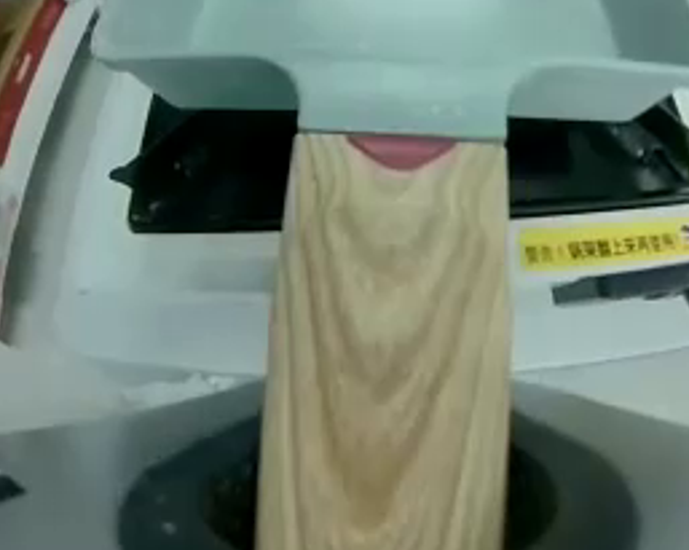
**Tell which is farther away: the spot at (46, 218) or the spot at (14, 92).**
spot at (46, 218)

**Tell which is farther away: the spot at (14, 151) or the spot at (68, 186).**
spot at (68, 186)

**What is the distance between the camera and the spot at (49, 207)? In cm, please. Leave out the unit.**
114

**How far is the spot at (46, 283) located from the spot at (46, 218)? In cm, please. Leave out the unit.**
20

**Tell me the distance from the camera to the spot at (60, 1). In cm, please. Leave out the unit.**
100

